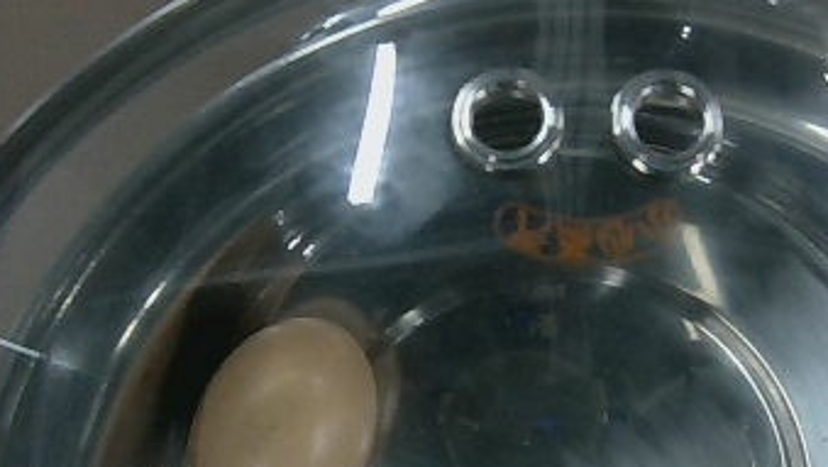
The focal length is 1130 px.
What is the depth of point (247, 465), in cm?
26.6
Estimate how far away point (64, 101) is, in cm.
18.7
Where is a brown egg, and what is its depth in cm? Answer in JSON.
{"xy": [286, 419], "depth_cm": 26.7}
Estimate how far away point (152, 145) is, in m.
0.20
